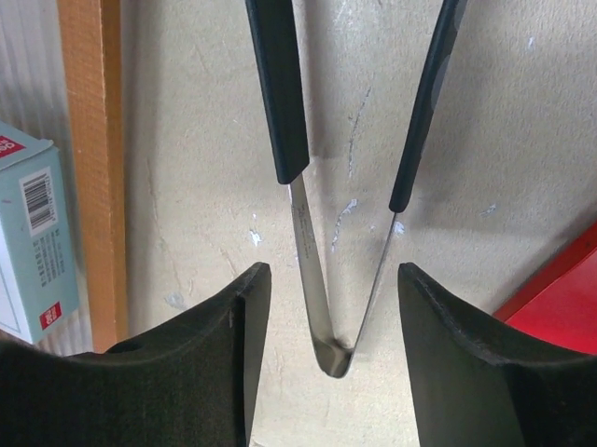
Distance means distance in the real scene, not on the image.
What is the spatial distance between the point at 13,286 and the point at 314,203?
0.151m

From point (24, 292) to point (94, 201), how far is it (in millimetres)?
62

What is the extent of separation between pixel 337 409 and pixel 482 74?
0.682 ft

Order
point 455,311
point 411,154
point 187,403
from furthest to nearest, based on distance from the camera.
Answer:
point 411,154 → point 455,311 → point 187,403

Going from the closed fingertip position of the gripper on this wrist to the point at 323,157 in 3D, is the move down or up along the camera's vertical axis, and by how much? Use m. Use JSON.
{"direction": "up", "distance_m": 0.044}

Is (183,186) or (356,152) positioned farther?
(183,186)

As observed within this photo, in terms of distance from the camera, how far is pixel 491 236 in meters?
0.152

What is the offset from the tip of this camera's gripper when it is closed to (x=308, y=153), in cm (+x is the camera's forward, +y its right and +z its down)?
(0.5, -0.9, -4.4)

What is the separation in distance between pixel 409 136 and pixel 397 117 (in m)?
0.010

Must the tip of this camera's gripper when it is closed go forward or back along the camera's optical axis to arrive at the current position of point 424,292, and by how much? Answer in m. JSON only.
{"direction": "back", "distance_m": 0.042}

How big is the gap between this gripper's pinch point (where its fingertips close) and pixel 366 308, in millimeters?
57

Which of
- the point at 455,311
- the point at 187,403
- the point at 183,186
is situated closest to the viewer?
the point at 187,403

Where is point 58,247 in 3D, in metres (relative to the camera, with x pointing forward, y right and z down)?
(0.218, -0.122, 0.012)

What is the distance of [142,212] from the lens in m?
0.222

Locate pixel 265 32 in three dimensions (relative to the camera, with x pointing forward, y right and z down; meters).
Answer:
(0.120, -0.009, -0.056)

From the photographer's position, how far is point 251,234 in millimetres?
200

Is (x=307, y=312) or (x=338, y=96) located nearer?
(x=338, y=96)

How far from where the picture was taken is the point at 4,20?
0.188 meters

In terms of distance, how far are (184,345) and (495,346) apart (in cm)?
5.7

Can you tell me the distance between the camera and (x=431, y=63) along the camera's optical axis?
0.125 m

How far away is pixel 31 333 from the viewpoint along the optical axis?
0.746 ft

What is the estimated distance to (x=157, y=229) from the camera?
8.86 inches

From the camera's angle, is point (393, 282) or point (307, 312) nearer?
point (393, 282)

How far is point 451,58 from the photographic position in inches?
5.03

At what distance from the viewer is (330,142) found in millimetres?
160

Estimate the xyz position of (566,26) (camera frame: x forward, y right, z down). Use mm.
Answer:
(111, 78, -58)

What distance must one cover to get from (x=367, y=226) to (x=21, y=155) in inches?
5.79
